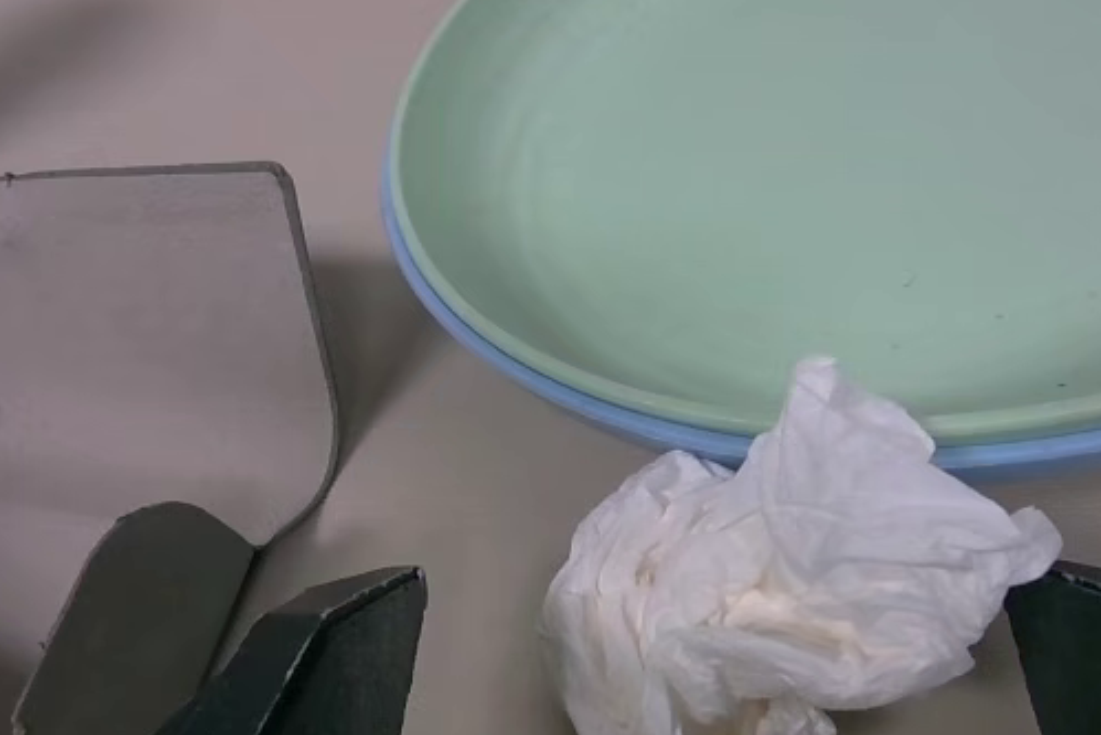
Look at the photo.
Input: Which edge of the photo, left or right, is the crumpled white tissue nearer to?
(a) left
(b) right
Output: (b)
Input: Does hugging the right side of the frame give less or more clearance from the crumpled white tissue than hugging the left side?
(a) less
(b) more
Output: (a)
